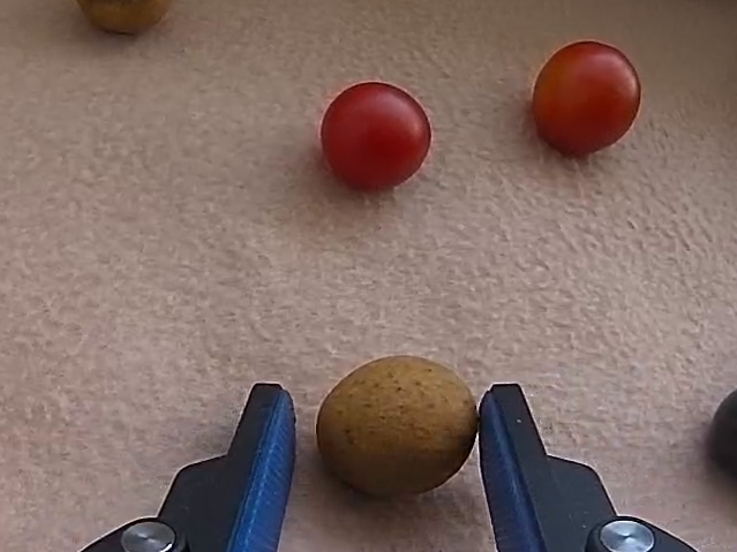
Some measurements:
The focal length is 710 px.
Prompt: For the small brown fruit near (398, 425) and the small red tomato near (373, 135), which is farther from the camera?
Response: The small red tomato.

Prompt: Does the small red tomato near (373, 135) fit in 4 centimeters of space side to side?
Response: Yes.

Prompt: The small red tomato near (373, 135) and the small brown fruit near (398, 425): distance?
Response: 69 millimeters.

